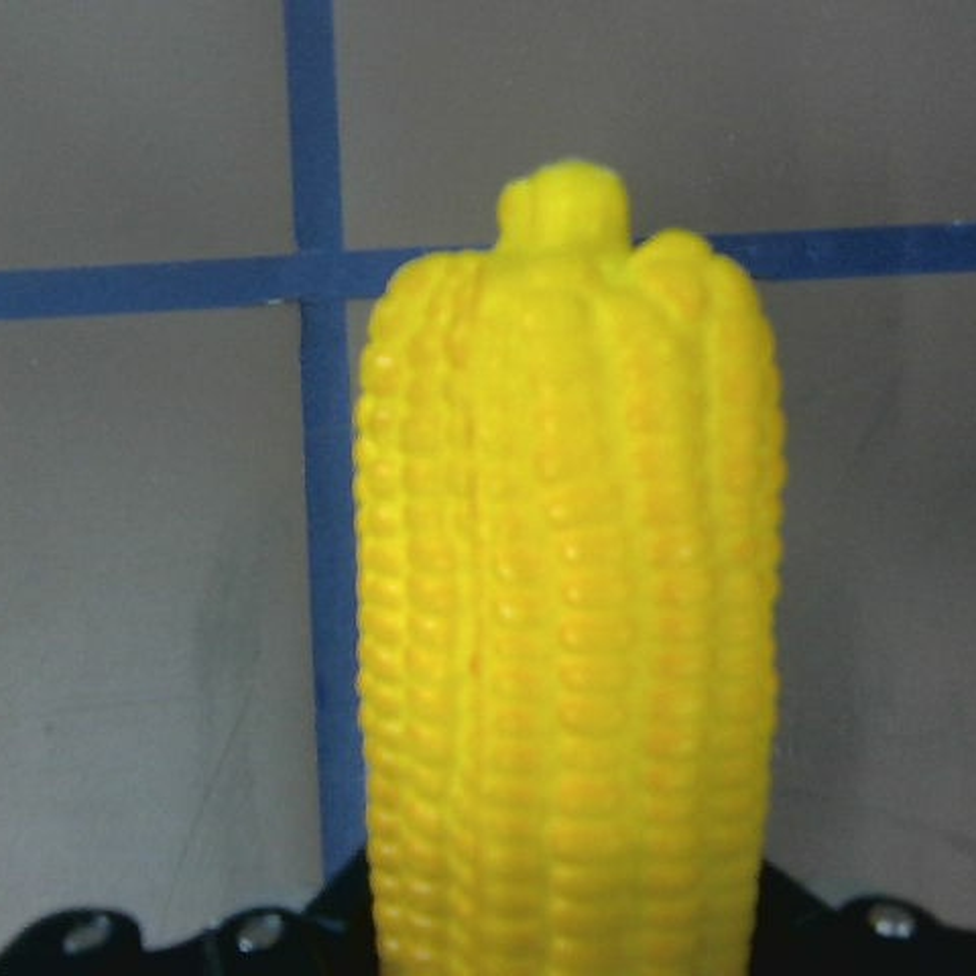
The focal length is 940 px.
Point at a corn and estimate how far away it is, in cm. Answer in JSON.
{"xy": [570, 466], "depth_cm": 9.3}
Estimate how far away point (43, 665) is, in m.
0.199
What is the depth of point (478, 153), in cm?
19.1
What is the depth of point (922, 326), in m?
0.191
